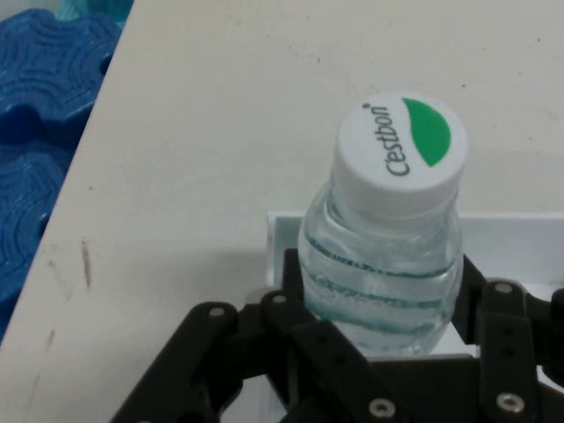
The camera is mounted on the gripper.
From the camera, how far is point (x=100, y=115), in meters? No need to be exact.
Looks like 0.39 meters.

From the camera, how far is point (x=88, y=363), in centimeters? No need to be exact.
The depth is 30 centimeters.

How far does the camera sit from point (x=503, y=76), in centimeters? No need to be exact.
Its depth is about 41 centimeters.

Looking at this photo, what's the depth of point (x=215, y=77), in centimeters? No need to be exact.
41 centimeters or so.

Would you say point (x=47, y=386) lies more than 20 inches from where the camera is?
no

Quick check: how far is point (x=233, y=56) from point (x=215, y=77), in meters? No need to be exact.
Best guess: 0.03 meters.

